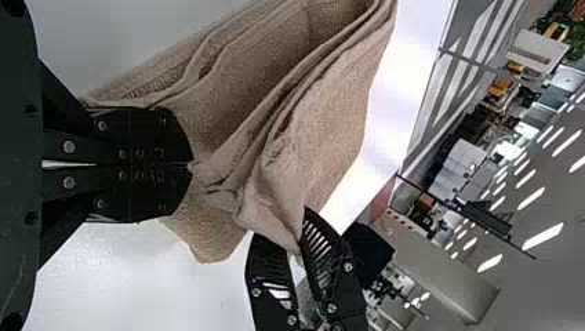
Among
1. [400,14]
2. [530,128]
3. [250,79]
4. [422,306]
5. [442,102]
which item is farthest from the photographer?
[530,128]

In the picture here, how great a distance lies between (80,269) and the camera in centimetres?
19.9

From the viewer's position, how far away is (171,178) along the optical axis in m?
0.162

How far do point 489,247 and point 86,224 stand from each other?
7.017 meters

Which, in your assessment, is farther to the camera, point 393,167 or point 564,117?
point 564,117

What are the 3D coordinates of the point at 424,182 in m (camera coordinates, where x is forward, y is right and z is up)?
(8.457, 3.735, -0.521)

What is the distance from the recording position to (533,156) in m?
7.297

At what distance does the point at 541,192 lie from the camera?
579.8 cm

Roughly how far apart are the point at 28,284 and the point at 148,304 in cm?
22.1

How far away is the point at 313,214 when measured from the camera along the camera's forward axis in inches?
7.69

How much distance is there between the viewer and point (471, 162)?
8.036 metres

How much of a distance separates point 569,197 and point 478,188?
10.819 ft

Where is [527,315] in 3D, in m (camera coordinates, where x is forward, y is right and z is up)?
(3.803, 3.021, -1.940)

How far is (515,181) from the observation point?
7109mm

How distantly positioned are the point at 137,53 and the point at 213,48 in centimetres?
3.9

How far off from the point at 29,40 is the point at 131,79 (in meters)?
0.061

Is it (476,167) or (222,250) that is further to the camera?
(476,167)

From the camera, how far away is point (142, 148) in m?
0.143

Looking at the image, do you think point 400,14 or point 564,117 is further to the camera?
point 564,117

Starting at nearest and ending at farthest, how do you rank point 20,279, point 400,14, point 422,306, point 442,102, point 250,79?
point 20,279, point 250,79, point 400,14, point 442,102, point 422,306

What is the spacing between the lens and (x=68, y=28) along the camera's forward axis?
4.85 inches

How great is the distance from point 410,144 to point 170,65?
16.756ft

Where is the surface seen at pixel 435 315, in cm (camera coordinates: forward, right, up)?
(527.1, 253.9, -268.6)
